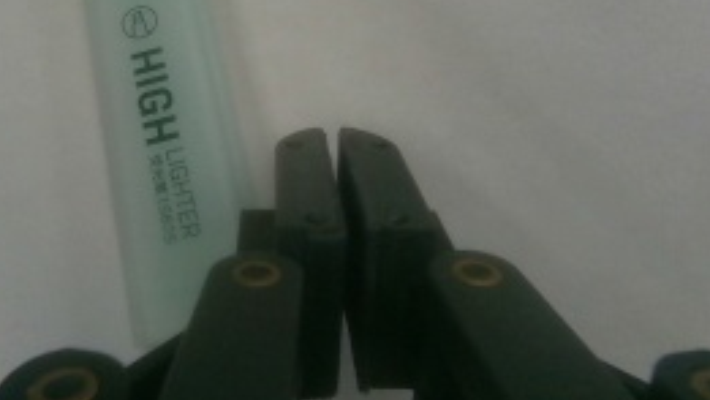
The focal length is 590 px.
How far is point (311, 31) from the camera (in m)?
0.125
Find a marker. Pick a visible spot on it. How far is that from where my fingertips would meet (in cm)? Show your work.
Where the fingertips would meet: pixel (322, 181), depth ≈ 11.2 cm
Marker: pixel (178, 183), depth ≈ 11.2 cm
Forward = object depth - fingertip depth = 11.2 - 11.2 = 0.0 cm
Right of the fingertips ≈ -2.7 cm
Down from the fingertips ≈ 0.0 cm
Total distance = √(forward² + right² + down²) = √(0.0² + (-2.7)² + 0.0²) = 2.7 cm
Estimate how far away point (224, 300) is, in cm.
6.6
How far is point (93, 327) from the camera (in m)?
0.112
